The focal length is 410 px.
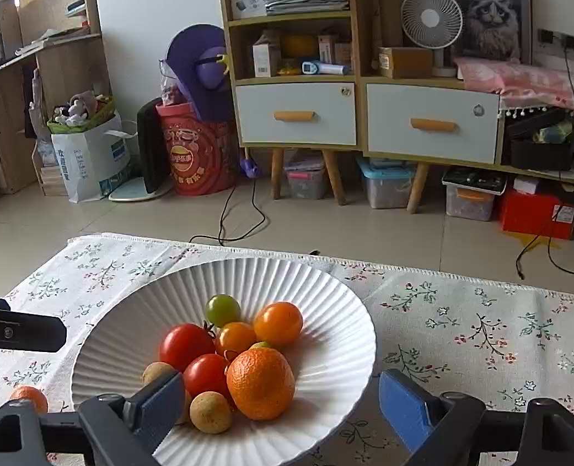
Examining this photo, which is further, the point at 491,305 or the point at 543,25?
the point at 543,25

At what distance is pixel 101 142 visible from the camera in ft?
4.887

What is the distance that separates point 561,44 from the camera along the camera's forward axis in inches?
37.69

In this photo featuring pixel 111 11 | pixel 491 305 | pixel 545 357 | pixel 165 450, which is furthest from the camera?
pixel 111 11

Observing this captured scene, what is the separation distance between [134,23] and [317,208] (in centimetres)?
108.0

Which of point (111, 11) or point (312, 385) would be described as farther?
point (111, 11)

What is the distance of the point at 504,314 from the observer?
0.314 m

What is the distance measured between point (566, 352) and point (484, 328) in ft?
0.247

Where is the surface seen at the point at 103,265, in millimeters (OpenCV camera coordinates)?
(-215, 35, 449)

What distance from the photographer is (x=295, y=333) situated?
0.894ft

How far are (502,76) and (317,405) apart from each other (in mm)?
1016

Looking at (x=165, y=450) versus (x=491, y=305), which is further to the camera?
(x=491, y=305)

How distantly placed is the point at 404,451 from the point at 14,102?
2.314 m

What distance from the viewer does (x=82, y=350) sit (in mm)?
262

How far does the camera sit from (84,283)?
420 millimetres

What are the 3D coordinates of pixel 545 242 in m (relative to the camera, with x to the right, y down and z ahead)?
(0.724, 0.007, 0.989)

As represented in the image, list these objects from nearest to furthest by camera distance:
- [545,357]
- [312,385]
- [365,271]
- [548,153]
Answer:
[312,385]
[545,357]
[365,271]
[548,153]

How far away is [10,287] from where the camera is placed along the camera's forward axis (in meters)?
1.074

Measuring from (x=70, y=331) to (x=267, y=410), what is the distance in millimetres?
240

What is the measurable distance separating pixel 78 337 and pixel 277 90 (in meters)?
0.956

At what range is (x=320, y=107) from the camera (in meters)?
1.112

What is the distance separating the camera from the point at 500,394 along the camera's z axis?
24.6 centimetres

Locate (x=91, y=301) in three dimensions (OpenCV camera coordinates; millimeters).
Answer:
(-203, 67, 388)
